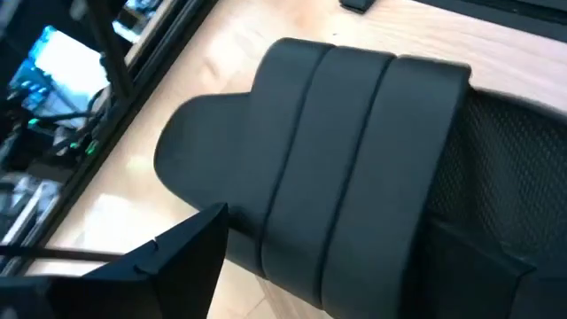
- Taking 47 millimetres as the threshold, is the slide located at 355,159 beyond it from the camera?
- Yep.
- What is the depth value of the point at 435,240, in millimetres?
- 82 millimetres.
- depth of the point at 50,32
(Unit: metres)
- 0.636 metres.
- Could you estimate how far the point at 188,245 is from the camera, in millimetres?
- 74 millimetres.
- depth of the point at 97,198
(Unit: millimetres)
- 333 millimetres.
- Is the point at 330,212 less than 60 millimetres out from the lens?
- Nope.
